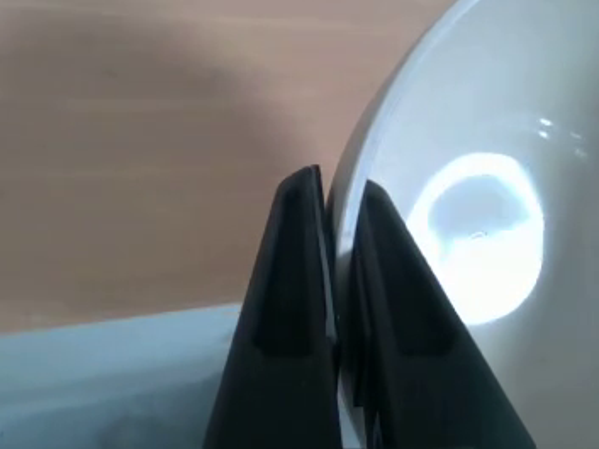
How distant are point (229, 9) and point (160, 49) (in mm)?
43

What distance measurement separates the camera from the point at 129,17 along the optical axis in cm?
22.8

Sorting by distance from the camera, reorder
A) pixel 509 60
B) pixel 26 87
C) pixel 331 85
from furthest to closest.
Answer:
pixel 331 85, pixel 26 87, pixel 509 60

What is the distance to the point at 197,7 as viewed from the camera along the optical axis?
0.800 feet

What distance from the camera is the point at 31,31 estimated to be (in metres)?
0.208

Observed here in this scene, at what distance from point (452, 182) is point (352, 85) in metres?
0.117

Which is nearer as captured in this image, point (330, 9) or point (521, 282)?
point (521, 282)

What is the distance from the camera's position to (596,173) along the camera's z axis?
0.169 m

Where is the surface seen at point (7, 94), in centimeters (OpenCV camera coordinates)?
(-10.5, -4.7, 19.6)

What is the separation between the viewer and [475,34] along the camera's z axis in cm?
13.0

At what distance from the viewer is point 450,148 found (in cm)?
15.7

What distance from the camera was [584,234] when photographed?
172 mm

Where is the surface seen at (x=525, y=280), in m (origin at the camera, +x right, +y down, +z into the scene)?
(0.070, 0.017, 0.173)

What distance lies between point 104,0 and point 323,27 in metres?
0.102

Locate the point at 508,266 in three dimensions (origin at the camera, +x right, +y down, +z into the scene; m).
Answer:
(0.064, 0.013, 0.172)

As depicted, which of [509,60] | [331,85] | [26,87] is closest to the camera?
[509,60]

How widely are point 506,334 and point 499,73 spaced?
0.079m

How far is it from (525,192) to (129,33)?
0.540ft

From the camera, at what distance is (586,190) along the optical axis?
0.559ft

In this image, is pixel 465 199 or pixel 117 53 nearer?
pixel 465 199

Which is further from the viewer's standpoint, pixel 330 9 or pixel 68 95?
pixel 330 9

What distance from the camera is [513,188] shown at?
169mm

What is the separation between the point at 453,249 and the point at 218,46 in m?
0.140
